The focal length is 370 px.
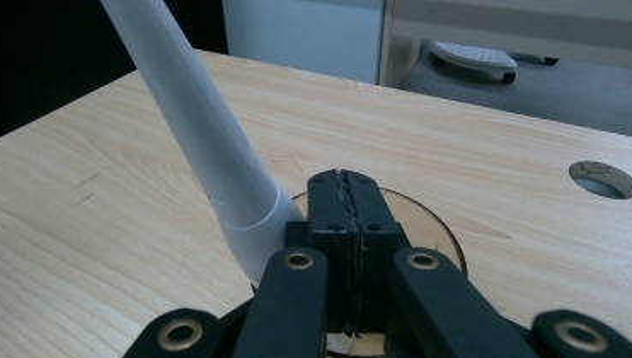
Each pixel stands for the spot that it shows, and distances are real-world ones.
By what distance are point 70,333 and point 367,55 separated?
4.336 ft

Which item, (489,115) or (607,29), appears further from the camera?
(607,29)

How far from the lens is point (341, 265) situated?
8.4 cm

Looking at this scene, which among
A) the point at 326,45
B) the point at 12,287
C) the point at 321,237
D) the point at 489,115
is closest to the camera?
the point at 321,237

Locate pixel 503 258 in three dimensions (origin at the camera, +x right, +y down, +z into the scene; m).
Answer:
(0.128, 0.054, 0.255)

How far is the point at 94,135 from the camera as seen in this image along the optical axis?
0.381 m

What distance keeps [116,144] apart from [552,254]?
39.1 cm

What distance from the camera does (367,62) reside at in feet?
4.554

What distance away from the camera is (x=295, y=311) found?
0.192 ft

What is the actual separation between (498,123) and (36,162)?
1.512 ft

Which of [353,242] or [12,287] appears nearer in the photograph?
[353,242]

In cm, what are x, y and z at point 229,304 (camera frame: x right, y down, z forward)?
(-5.4, 7.8, 23.1)

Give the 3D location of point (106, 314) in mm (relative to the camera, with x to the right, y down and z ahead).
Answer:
(-130, 84, 227)

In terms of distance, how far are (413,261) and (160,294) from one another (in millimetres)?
211

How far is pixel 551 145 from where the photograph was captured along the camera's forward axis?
0.355 m

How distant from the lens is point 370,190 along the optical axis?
4.41 inches

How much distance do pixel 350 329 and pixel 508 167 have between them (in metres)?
0.298

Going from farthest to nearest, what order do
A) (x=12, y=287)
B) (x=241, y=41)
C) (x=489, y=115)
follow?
(x=241, y=41) → (x=489, y=115) → (x=12, y=287)

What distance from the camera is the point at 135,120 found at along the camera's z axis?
402 millimetres

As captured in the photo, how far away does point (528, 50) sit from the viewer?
116.6 cm

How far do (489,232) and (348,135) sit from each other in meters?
0.160

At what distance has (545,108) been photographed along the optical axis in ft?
4.818
